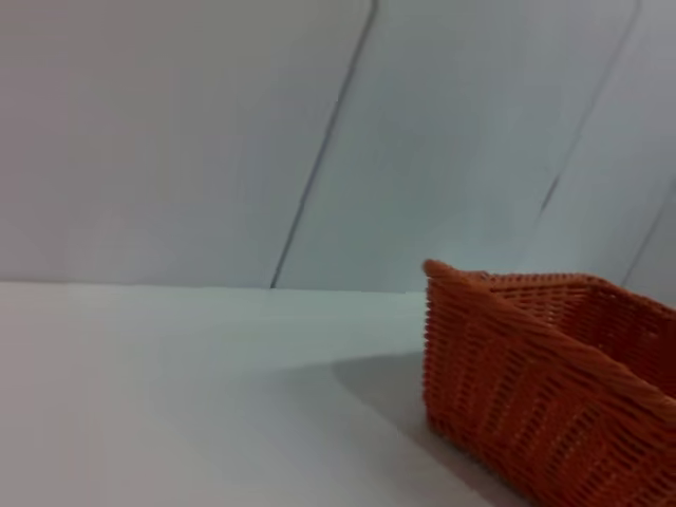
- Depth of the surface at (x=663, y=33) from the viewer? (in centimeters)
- Maybe 72.8 centimeters.
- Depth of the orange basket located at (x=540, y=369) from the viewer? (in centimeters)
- Maybe 36.3 centimeters.
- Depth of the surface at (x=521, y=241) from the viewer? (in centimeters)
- Maybe 77.2 centimeters.
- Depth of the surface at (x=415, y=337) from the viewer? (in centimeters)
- Maybe 60.8 centimeters.
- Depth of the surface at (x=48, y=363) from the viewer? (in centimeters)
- Maybe 37.3 centimeters.
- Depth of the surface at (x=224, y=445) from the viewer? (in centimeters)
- Maybe 35.5 centimeters.
